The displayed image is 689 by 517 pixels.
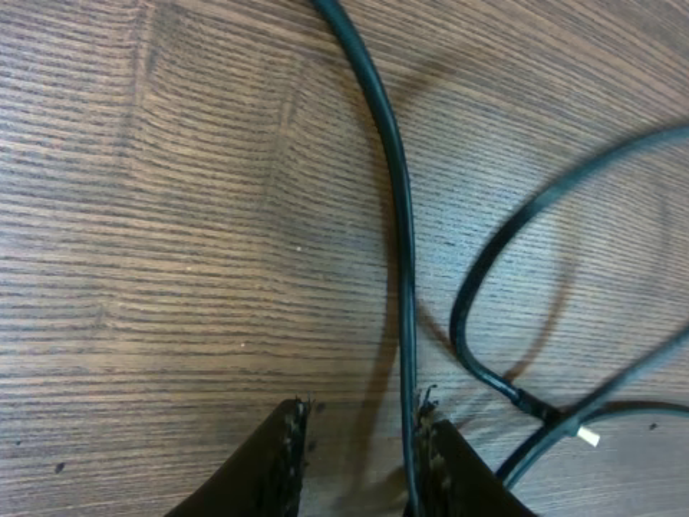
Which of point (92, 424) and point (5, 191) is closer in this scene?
point (5, 191)

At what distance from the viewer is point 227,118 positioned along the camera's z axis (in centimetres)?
12.1

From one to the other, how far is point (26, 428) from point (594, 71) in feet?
0.695

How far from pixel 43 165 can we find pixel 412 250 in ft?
0.338

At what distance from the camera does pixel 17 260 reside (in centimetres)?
11.1

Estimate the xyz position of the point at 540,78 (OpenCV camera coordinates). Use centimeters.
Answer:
(6.8, -6.2, 15.8)

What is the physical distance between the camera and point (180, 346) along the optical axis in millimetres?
132

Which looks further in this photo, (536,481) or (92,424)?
(536,481)

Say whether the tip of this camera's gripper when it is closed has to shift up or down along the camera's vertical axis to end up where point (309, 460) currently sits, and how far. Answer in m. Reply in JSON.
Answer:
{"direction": "down", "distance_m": 0.035}

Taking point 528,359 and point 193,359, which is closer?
point 193,359

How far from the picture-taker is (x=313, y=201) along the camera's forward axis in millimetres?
136

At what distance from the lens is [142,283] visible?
123mm

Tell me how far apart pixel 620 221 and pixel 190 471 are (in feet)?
0.630

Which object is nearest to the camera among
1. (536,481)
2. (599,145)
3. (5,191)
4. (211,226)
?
(5,191)

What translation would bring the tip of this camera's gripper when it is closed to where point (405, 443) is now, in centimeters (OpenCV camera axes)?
(2.0, 3.6, 7.9)

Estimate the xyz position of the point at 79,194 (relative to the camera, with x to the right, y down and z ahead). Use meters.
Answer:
(-0.062, -0.015, 0.112)

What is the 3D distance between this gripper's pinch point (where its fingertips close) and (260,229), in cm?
6.2

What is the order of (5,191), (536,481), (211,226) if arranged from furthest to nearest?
(536,481) > (211,226) > (5,191)

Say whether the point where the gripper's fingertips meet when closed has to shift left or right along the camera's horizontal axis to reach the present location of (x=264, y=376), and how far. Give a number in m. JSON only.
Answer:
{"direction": "left", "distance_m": 0.028}

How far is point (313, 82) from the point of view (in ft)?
0.418

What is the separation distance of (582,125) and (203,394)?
0.534 feet

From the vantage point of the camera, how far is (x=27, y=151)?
0.106 metres

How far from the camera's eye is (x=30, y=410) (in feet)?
0.395

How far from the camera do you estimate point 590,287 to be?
0.649 feet

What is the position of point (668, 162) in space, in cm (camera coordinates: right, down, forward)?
(14.3, -4.2, 19.8)

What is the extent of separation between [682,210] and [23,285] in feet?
0.843

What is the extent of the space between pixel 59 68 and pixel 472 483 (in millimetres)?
116
